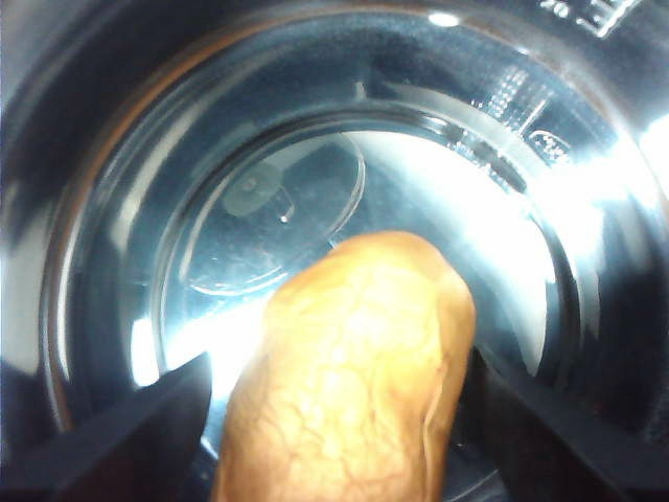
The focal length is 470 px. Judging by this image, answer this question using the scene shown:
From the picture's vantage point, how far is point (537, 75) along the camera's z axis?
0.125 metres

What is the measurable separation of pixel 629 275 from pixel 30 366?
169mm

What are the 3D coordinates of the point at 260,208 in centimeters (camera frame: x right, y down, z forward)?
(-2.9, -1.4, 16.3)

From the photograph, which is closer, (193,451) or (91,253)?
(193,451)

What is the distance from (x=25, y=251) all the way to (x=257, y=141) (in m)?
0.076

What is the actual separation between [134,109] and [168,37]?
0.025 meters

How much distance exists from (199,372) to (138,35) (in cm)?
8.9

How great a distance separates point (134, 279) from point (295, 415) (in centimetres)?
9.4

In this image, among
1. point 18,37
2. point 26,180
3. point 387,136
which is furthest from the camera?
point 387,136

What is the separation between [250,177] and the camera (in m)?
0.163

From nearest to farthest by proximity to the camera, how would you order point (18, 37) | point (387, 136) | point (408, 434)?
1. point (408, 434)
2. point (18, 37)
3. point (387, 136)

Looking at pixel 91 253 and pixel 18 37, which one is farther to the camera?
pixel 91 253

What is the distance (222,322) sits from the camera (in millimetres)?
160

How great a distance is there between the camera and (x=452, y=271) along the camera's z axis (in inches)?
4.00

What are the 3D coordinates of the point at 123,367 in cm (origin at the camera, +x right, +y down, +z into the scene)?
(-7.0, 3.8, 15.2)

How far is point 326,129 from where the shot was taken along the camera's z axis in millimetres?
159

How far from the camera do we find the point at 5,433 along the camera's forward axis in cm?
12.9

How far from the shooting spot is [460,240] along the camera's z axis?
0.154 metres

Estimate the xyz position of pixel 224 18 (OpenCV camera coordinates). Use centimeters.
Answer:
(-3.2, -6.3, 12.9)

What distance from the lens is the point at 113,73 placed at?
0.428 ft

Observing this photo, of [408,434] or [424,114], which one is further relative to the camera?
[424,114]

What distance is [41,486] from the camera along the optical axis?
0.067 meters

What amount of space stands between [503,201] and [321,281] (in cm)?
8.0
